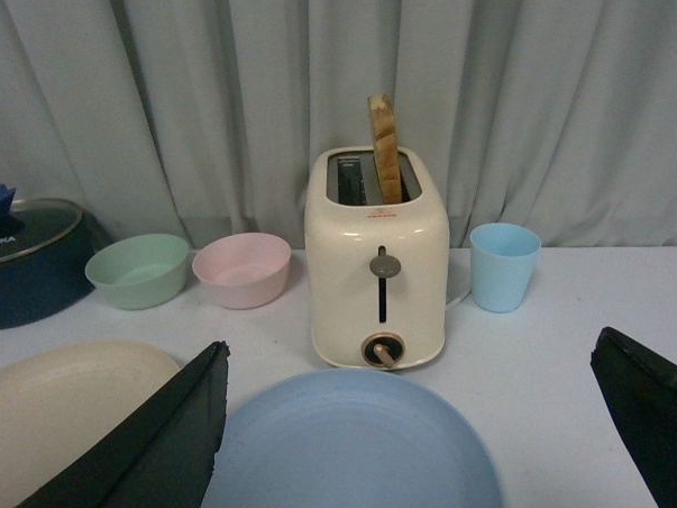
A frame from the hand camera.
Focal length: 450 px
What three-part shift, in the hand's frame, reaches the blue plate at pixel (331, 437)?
left 3 centimetres / down 25 centimetres / forward 16 centimetres
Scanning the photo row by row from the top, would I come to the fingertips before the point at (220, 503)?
yes
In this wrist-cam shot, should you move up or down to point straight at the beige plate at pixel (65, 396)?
down
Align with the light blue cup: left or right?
right
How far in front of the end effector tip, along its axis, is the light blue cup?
~32 centimetres
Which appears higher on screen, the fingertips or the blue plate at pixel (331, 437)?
the fingertips
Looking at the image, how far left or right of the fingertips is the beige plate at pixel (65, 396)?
left 28 centimetres
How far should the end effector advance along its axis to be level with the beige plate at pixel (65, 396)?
~21 centimetres
